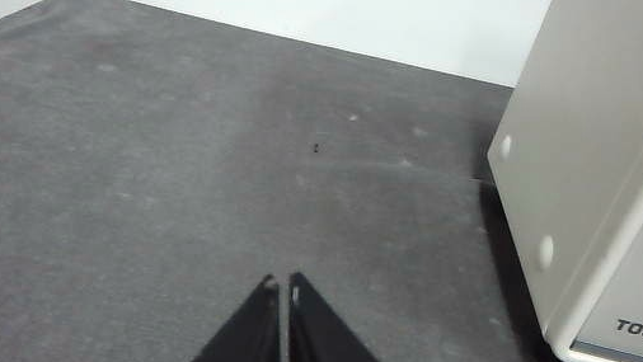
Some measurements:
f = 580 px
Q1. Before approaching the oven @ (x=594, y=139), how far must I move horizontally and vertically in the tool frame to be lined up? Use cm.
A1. The in-plane displacement from the gripper axis to the oven @ (x=594, y=139) amounts to 14.7 cm right and 2.0 cm down.

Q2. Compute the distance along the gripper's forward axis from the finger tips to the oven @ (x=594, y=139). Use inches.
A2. Around 6.2 in forward.

